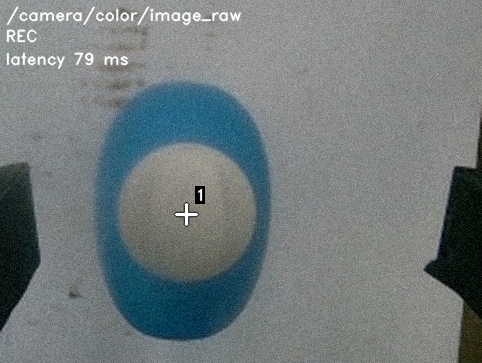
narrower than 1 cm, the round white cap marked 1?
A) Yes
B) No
B
